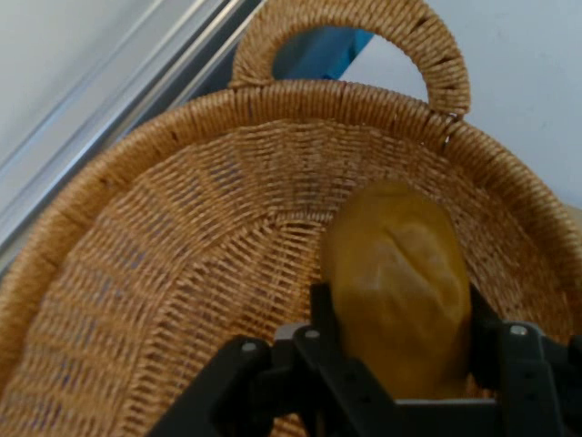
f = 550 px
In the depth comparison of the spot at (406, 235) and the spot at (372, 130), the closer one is the spot at (406, 235).
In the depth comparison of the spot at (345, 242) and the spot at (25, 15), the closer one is the spot at (345, 242).
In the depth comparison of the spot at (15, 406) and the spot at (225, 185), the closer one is the spot at (15, 406).
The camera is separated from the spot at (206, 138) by 28.6 cm.
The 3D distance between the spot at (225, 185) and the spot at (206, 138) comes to 2.8 cm.
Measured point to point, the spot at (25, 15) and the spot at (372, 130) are 21.6 cm apart.
